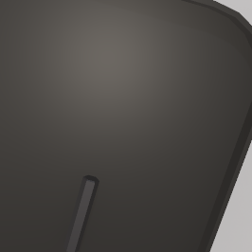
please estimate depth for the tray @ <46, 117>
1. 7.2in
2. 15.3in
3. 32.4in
1
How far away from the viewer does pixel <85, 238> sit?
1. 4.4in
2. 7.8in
2
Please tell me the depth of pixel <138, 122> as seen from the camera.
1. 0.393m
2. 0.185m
2
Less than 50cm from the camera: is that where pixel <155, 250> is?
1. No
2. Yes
2
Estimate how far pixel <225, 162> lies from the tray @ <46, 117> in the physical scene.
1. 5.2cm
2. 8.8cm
2
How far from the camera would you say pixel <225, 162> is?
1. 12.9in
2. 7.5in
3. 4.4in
2
